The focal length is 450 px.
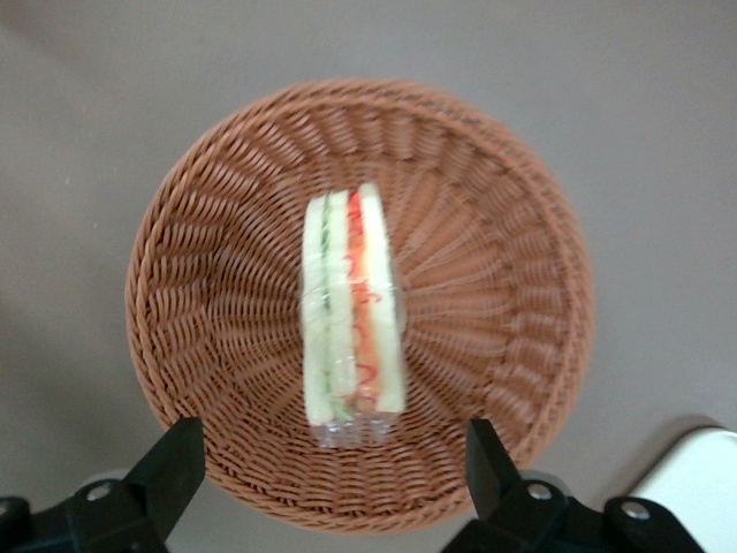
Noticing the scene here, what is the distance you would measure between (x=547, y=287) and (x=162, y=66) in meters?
0.303

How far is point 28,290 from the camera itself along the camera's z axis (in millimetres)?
335

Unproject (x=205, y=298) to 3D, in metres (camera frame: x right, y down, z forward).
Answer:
(-0.119, 0.012, 0.321)

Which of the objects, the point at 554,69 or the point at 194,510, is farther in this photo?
the point at 194,510

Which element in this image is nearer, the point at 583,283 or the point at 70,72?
the point at 583,283

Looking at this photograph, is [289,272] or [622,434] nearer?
[289,272]

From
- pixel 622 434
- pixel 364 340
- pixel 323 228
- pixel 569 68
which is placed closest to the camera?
pixel 364 340

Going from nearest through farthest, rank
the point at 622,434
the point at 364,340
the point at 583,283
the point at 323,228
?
the point at 364,340 → the point at 323,228 → the point at 583,283 → the point at 622,434

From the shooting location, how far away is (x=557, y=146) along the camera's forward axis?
1.031 ft

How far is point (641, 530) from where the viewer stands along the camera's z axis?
0.293 feet

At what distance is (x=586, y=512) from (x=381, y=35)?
0.996ft

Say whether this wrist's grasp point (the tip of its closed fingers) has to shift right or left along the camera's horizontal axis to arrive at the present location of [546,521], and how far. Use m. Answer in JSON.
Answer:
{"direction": "right", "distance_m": 0.049}

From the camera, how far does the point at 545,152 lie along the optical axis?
31.5cm

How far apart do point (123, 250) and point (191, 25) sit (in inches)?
6.53

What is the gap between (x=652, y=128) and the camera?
311 millimetres

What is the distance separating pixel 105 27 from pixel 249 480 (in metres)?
0.327

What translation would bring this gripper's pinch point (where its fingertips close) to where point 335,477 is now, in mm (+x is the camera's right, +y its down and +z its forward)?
(-14, 89, 159)

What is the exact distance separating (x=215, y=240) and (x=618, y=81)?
11.85 inches

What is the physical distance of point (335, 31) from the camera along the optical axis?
30.5cm

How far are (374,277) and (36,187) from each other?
270mm

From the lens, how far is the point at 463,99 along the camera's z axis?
0.310m

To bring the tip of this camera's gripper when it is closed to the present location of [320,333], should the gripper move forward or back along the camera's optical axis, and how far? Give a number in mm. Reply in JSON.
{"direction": "forward", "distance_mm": 58}

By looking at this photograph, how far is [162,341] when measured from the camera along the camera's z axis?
293mm

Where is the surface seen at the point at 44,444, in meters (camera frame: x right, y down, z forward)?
(-0.261, 0.129, 0.353)

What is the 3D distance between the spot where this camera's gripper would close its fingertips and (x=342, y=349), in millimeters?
57

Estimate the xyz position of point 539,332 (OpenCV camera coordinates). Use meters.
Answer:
(0.113, 0.033, 0.299)

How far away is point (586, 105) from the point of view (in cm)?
31.0
